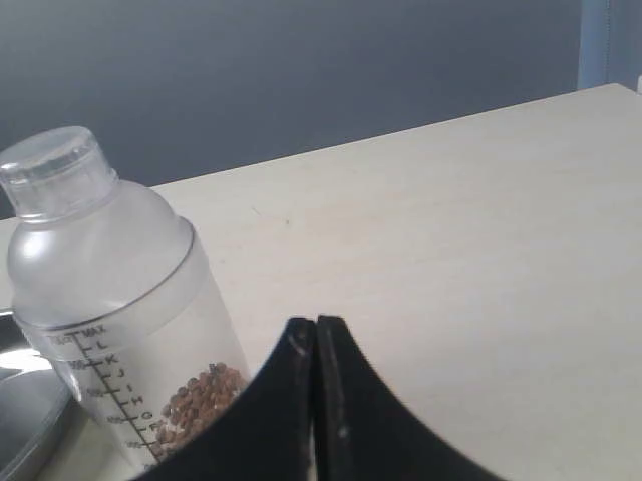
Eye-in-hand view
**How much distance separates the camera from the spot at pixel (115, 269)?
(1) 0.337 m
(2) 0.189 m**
2

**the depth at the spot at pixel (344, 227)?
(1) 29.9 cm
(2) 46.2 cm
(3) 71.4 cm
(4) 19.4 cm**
2

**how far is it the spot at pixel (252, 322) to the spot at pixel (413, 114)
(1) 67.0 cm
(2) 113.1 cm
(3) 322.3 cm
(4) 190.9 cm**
1

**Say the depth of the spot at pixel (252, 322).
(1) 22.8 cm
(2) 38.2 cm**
2

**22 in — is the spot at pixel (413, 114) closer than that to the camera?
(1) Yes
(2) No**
2

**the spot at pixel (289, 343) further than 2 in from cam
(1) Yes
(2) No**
1

